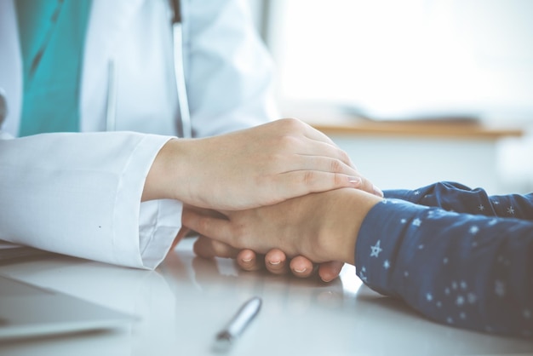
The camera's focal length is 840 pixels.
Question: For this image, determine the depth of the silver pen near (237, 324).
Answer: 69 centimeters

